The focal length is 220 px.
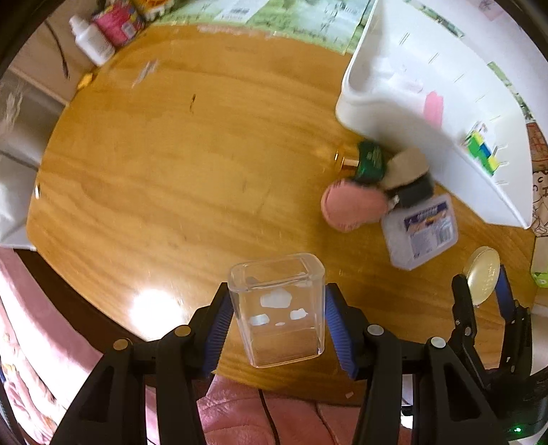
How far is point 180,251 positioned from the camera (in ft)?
0.688

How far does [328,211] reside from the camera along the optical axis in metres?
0.199

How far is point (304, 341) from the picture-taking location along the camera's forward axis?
0.363ft

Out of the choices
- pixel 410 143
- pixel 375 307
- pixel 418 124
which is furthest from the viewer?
pixel 375 307

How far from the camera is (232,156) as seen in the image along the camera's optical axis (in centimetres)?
21.6

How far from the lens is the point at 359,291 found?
0.695ft

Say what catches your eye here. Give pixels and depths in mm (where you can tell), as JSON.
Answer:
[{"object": "bin", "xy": [419, 112]}, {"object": "black block", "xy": [414, 189], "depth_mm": 171}, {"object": "green-capped bottle", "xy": [368, 162], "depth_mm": 179}, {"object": "round wooden table", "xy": [169, 165], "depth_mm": 214}, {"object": "clear plastic box", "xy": [280, 308]}, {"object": "labelled clear case", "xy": [419, 231]}]

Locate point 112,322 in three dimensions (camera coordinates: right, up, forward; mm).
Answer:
(-217, -129, 211)

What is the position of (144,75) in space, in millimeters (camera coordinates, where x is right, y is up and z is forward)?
(-185, 213, 220)

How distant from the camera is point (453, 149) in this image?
14.3cm

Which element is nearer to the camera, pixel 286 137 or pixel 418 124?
pixel 418 124

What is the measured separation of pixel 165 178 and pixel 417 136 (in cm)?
25.7

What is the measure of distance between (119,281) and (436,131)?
358 millimetres

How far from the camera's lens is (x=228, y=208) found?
21.3 cm

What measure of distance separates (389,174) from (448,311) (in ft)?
0.705

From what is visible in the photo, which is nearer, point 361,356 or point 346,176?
point 361,356

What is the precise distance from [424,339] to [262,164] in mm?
300

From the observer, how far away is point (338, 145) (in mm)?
219
